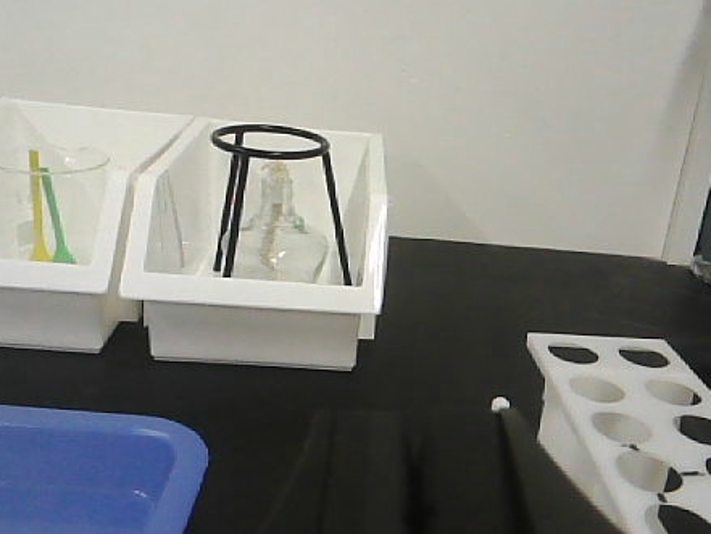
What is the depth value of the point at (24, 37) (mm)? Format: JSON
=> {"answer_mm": 716}
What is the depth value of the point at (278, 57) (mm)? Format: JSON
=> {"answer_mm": 715}
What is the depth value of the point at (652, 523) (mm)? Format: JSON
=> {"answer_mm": 255}
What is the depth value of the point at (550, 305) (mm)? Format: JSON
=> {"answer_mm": 639}
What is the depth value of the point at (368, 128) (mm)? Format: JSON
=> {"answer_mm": 737}
